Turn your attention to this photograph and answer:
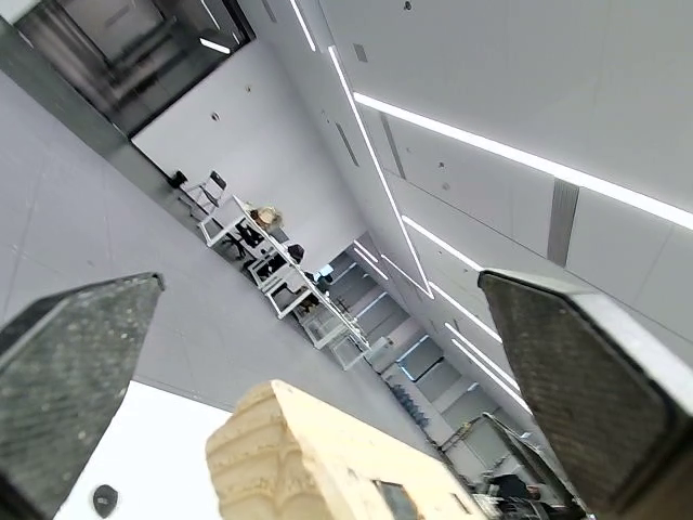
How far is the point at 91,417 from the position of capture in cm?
7.3

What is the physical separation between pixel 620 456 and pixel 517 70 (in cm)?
251.4

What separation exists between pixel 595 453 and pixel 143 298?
10.9 centimetres

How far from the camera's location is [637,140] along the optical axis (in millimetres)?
1677

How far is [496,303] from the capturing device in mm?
87

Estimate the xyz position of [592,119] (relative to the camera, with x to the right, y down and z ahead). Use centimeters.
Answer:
(139.9, -81.4, 179.7)

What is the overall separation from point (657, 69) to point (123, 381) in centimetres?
219.6

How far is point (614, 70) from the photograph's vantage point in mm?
1578

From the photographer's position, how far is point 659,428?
0.051m

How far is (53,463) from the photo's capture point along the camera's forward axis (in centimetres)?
6.4

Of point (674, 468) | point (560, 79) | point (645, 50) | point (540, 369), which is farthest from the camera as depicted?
point (560, 79)

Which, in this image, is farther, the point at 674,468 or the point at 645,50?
the point at 645,50

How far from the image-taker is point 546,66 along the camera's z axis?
1.842 meters

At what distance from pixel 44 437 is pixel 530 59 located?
2480mm

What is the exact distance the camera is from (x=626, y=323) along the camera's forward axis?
0.060 meters

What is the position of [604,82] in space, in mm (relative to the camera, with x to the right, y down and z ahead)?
(1351, -936, 1649)

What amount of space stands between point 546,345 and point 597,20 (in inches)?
85.59

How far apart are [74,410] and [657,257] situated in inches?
109.61

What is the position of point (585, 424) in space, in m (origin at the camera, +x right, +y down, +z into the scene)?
(0.049, 0.031, 0.065)

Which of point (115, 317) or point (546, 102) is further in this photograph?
point (546, 102)

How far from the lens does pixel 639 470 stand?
5.5 cm

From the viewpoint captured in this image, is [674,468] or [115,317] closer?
[674,468]

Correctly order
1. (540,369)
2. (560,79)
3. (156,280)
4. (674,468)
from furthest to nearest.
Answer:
(560,79) → (156,280) → (540,369) → (674,468)
